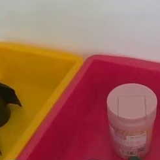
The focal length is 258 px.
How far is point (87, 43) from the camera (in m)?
0.354
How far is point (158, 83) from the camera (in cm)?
31.5
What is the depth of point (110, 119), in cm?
26.9
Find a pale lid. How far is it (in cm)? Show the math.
Pixel: (132, 119)
Edges: (107, 103), (156, 103)
Size in the image = 156 - 107 = 49 px
Physical size: about 4.8 cm
Distance from the camera = focal length * physical size / size in the image = 258 * 4.8 / 49 = 25.3 cm
